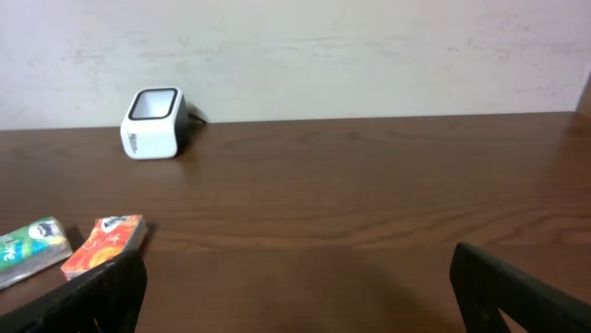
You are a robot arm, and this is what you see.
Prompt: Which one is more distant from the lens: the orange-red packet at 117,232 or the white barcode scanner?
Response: the white barcode scanner

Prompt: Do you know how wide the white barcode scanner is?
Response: approx. 10 cm

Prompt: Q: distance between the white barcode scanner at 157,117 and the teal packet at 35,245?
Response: approx. 25 cm

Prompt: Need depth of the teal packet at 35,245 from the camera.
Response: approx. 30 cm

